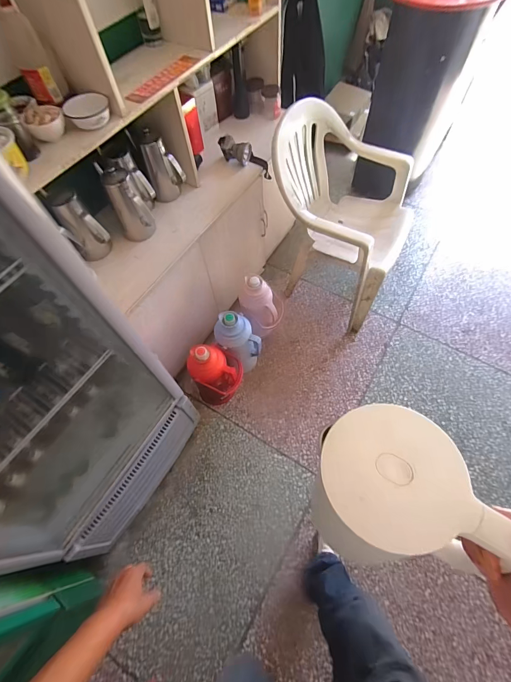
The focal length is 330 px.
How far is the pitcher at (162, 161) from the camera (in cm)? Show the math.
Opposite edges: (147, 128), (174, 200)
Physical size ≈ 27.7 cm
Size in the image = √((174 - 147)² + (200 - 128)²) = 77 px
Depth = focal length × physical size / size in the image = 330 × 27.7 / 77 = 118.7 cm
